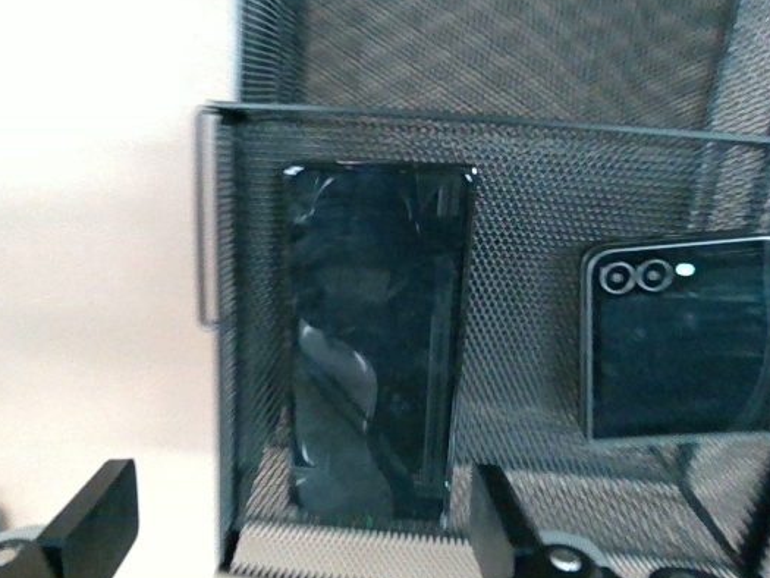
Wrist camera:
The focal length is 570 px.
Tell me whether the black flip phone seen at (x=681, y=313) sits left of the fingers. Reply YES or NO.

NO

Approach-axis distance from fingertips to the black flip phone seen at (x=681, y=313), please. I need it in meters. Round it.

0.05

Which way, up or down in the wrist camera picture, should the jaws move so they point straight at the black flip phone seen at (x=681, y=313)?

up

